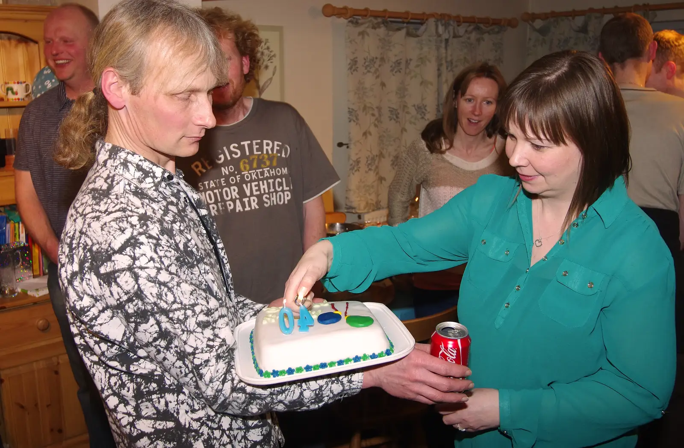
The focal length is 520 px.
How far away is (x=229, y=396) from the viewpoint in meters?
1.09

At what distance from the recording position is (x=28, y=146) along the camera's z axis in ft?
7.91

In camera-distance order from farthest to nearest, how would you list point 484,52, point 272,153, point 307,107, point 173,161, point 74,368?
1. point 484,52
2. point 307,107
3. point 74,368
4. point 272,153
5. point 173,161

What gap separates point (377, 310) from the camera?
1.37m

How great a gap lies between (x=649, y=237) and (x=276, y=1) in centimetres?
369

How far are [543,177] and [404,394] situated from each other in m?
0.60

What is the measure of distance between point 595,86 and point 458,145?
1.66 m

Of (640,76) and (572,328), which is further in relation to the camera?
(640,76)

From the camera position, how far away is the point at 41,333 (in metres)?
2.75

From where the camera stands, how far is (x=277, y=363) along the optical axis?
106 cm

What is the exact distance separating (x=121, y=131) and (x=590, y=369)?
3.95ft

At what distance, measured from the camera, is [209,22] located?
2.07 m

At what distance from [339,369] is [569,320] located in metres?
0.53

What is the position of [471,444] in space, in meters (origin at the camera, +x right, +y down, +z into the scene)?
(0.34, 0.59, 1.39)

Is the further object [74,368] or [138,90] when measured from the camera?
[74,368]

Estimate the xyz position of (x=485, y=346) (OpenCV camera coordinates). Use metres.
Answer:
(0.36, 0.31, 1.32)

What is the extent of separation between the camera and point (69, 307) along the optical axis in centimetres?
107

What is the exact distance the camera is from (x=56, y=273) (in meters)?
2.49

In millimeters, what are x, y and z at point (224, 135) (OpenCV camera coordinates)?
(-471, -353, 2086)

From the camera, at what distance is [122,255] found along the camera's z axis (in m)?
1.01

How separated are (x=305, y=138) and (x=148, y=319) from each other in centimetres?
139

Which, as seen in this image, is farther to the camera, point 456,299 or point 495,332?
point 456,299

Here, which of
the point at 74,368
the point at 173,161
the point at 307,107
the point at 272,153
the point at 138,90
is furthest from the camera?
the point at 307,107
